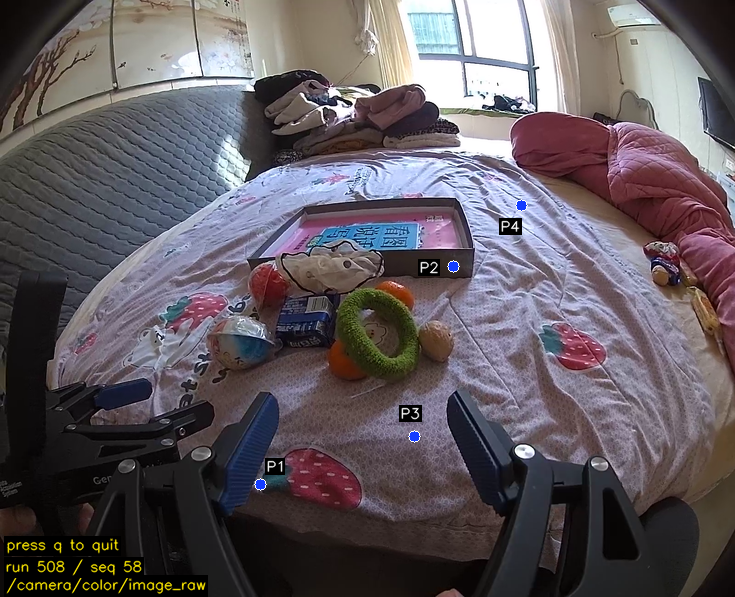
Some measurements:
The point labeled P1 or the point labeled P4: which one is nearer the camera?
point labeled P1

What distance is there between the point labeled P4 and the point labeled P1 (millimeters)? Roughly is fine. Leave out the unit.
643

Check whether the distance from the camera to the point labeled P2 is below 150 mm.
No.

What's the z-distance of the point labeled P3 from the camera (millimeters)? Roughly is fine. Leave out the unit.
184

